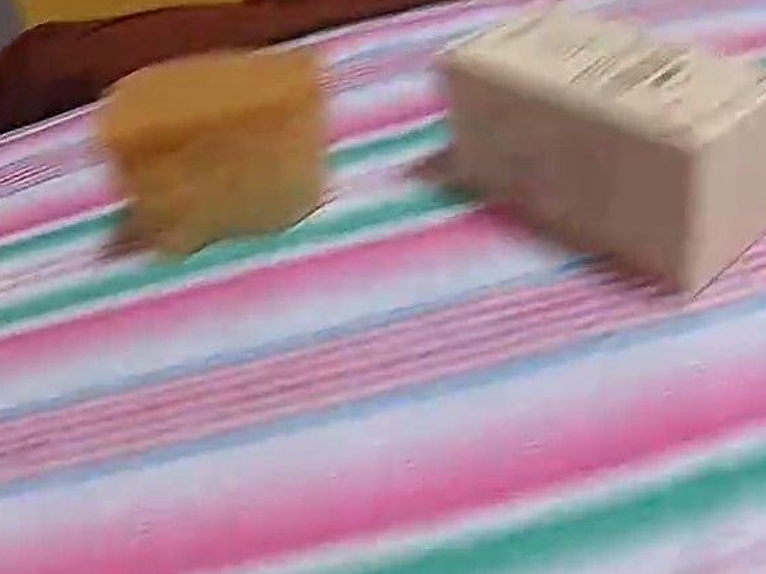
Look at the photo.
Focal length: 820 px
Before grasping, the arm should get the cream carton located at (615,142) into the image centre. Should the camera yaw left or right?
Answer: right
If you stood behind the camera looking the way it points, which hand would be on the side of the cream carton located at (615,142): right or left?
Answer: right
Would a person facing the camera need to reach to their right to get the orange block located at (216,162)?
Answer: yes
